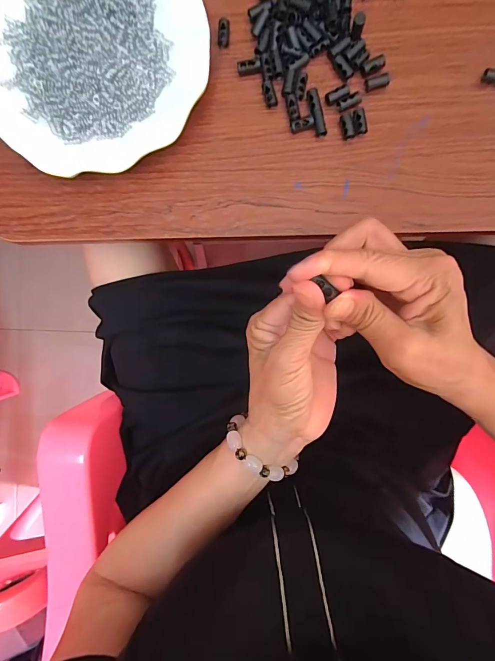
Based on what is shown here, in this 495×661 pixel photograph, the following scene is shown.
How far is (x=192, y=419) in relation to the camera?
39.8 centimetres

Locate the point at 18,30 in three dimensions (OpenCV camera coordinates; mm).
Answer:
(-183, -239, 285)

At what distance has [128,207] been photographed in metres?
0.301

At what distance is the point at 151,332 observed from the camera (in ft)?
1.298

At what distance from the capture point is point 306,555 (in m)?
0.221

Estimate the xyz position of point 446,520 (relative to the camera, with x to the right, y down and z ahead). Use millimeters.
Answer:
(241, 230, 435)

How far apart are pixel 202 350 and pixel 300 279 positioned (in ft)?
0.739

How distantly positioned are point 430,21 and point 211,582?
44.6cm

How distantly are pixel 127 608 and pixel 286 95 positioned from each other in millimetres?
416

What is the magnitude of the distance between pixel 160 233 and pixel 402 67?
23.9 cm

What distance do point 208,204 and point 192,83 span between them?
8.9 centimetres

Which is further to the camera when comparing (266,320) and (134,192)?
(134,192)

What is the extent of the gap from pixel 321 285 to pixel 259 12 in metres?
0.243

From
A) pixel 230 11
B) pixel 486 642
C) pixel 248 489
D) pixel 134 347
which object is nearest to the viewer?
pixel 486 642

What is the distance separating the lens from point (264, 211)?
0.973 feet

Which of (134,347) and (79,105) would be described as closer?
(79,105)

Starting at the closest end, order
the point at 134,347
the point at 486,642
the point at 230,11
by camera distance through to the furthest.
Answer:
the point at 486,642, the point at 230,11, the point at 134,347

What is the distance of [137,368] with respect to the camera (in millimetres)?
387

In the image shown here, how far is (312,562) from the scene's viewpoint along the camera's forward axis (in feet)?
0.718

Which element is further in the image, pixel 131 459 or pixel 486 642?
pixel 131 459

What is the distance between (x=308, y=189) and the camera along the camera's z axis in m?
0.296

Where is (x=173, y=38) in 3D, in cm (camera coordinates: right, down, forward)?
(-5.9, -23.1, 28.5)

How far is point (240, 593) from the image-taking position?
20.9 centimetres
